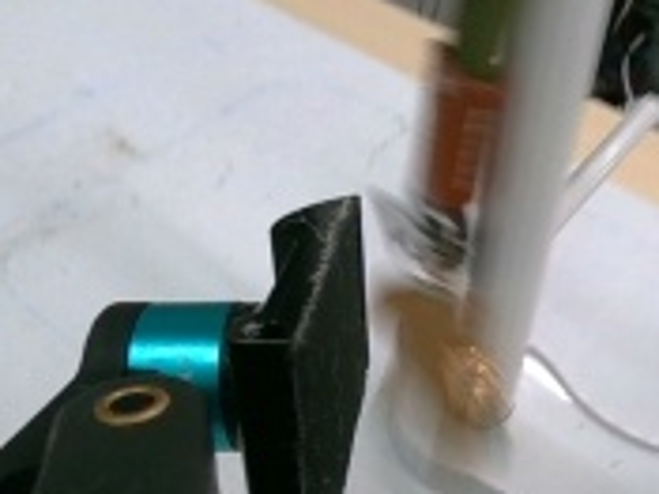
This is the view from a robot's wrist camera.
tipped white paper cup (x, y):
no tipped white paper cup visible
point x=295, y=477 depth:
8.2 cm
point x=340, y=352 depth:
9.5 cm
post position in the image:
x=551, y=141
